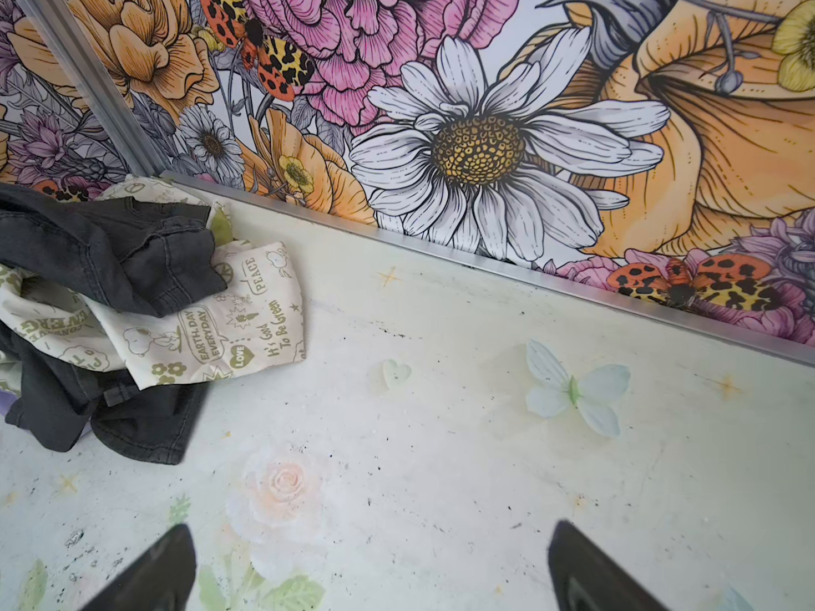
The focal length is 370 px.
> Along the gripper's pointing axis, does a displacement of 20 cm bring the fingertips beyond the plane level with the dark garment near (127, 251)?
A: No
B: Yes
A: No
> Gripper stays still; the cloth near (234, 332) moves. Left or right in the image to align?
A: left
B: right
B: right
> left or right: which way must the dark garment near (127, 251) shift to be centred horizontally in the frame?
A: right
B: left
A: right
